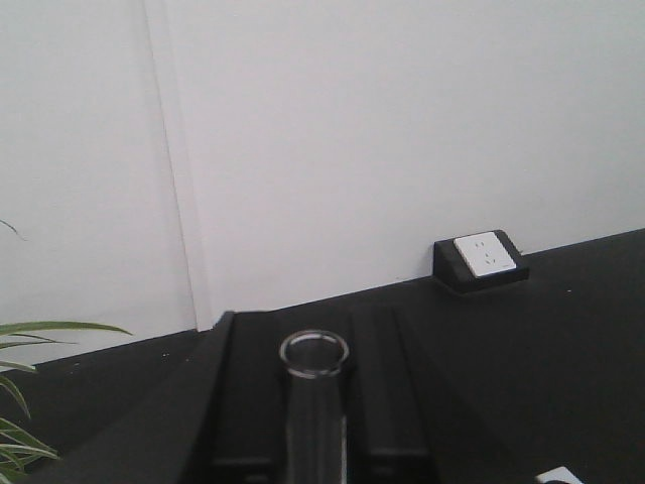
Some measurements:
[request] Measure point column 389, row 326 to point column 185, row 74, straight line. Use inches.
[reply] ~26.2 in
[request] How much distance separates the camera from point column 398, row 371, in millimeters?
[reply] Its depth is about 92 mm.
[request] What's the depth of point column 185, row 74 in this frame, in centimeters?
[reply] About 70.2 cm.
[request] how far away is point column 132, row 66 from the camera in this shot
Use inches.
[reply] Around 26.6 in.
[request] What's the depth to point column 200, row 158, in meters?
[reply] Its depth is about 0.744 m.
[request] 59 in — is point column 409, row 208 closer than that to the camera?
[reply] yes
